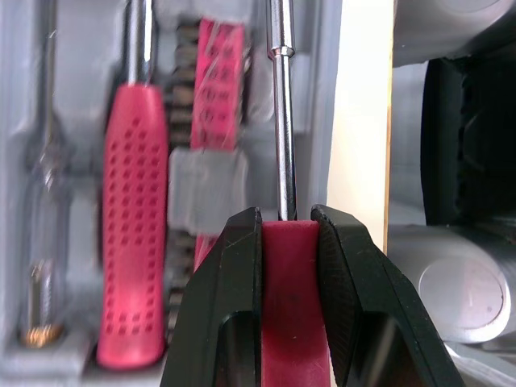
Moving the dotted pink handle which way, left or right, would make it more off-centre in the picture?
Left

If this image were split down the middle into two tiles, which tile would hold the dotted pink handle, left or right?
Left

